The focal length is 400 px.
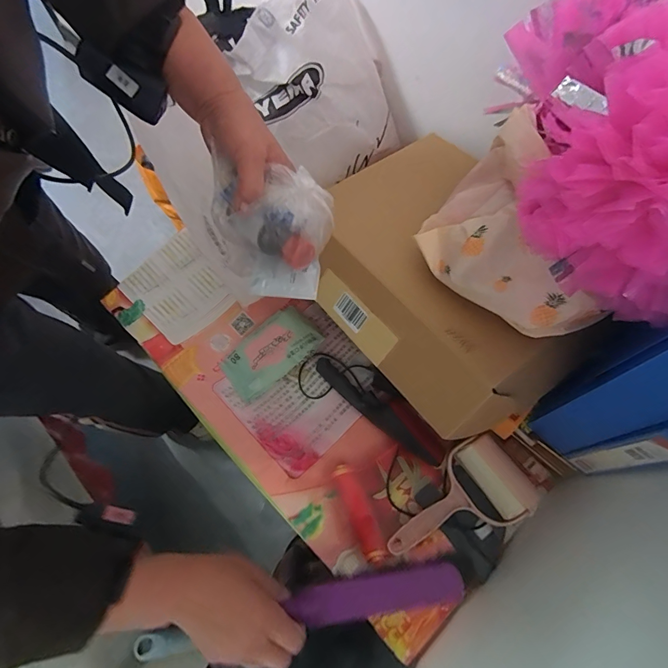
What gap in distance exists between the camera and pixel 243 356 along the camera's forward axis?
0.653 meters

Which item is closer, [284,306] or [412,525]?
[412,525]

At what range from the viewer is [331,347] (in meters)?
0.686

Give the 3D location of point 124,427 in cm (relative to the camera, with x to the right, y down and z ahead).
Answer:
(-40.6, 18.0, 76.7)

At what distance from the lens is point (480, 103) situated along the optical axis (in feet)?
1.842

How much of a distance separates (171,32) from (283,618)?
53.3 centimetres

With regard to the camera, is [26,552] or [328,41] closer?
[26,552]

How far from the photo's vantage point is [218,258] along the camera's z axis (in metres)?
0.611

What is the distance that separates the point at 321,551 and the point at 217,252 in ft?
1.530

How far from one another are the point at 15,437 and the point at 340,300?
2.056 feet

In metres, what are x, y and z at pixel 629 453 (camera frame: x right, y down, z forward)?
(0.311, 0.126, 0.417)

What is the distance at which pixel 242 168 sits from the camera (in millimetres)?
352

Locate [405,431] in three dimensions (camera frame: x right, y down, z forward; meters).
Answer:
(0.108, 0.148, 0.600)

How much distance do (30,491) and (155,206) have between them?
38.33 inches

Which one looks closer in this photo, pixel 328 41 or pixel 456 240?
pixel 456 240

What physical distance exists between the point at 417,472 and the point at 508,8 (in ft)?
2.002

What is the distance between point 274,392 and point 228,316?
162mm

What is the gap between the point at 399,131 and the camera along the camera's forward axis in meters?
0.667

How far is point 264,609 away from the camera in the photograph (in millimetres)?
374

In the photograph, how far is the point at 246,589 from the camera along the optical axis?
0.378 metres

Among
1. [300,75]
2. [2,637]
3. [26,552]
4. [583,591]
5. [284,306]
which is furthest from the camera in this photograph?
[583,591]

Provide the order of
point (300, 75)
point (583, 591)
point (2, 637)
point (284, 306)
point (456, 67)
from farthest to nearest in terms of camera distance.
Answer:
point (583, 591), point (284, 306), point (456, 67), point (300, 75), point (2, 637)

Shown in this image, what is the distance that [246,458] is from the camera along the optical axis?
590mm
